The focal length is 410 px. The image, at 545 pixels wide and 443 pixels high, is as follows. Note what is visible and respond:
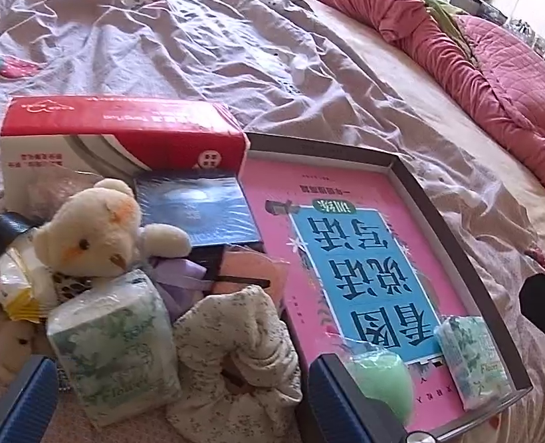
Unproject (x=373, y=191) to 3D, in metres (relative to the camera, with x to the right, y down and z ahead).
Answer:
(0.113, -0.033, 0.445)

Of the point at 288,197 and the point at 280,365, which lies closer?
the point at 280,365

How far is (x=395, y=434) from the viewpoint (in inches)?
3.10

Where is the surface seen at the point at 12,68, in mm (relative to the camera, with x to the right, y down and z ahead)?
(-311, -200, 407)

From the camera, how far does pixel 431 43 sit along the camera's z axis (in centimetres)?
97.0

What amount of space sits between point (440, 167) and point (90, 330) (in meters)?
0.54

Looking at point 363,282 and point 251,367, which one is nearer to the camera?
point 251,367

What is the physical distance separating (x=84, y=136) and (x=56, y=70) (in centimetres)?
27.2

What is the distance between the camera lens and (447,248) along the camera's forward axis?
40.1cm

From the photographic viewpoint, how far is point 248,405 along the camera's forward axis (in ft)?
0.69

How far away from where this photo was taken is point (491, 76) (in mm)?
926

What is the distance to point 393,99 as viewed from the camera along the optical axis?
2.280 ft

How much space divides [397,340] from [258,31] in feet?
2.10

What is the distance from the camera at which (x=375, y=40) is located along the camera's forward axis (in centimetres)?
103.9

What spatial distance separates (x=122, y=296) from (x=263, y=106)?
378 mm

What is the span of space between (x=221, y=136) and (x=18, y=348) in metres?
0.20

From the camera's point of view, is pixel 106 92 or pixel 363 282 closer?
pixel 363 282

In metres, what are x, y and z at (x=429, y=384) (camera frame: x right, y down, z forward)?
(0.130, 0.124, 0.292)

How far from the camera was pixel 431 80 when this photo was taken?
3.142 ft

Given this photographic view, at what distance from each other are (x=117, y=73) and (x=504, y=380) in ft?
1.68

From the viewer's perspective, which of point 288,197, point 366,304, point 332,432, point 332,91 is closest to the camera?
point 332,432

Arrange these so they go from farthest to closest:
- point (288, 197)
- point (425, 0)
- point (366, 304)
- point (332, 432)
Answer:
point (425, 0) > point (288, 197) > point (366, 304) > point (332, 432)

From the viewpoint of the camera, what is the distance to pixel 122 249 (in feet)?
0.62
